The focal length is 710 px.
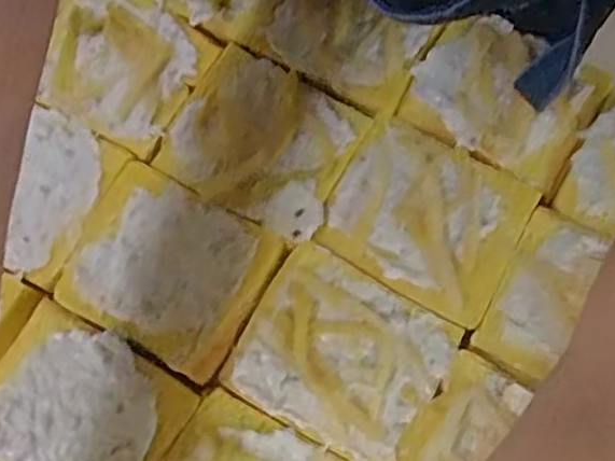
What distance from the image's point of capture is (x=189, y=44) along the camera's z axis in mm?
428

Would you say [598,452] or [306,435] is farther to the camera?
[306,435]

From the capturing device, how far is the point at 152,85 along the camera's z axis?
0.421 m

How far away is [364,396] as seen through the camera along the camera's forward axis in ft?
1.196

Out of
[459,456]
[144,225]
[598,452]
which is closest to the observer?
[598,452]

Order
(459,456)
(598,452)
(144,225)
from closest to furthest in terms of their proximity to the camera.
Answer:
(598,452) < (459,456) < (144,225)

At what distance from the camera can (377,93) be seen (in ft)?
1.348

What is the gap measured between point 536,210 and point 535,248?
2.2 cm

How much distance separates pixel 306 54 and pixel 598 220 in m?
0.191

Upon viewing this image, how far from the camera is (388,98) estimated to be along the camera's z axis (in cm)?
41.0

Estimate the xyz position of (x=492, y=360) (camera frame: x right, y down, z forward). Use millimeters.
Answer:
(97, 68, 369)

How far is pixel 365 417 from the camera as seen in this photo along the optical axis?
0.363 m

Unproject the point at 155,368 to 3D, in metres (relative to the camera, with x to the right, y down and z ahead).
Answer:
(-0.079, 0.073, 0.376)

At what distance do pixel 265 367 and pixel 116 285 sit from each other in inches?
3.64

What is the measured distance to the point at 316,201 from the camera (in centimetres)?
39.4

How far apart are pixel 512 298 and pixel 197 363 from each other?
0.171m

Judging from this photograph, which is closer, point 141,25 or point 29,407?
point 29,407

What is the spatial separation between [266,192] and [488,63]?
0.152m

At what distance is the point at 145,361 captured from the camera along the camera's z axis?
1.239ft

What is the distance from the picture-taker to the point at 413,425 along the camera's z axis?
36.2 centimetres

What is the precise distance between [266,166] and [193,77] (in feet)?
0.243

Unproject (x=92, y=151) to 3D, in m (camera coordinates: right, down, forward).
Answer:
(-0.123, -0.045, 0.413)

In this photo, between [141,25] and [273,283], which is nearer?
[273,283]
